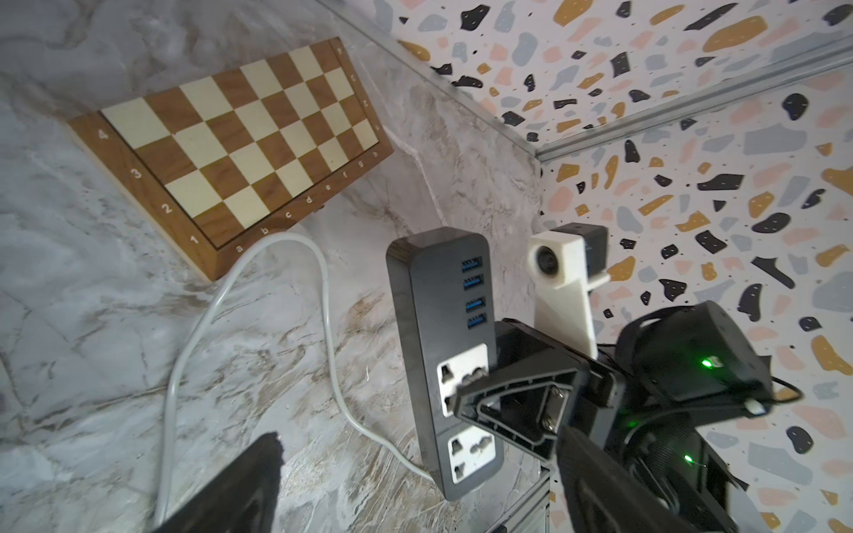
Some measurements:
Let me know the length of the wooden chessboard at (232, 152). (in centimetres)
23.8 centimetres
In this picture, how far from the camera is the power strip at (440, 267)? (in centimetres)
15.1 centimetres
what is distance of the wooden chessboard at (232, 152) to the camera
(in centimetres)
24.9 centimetres
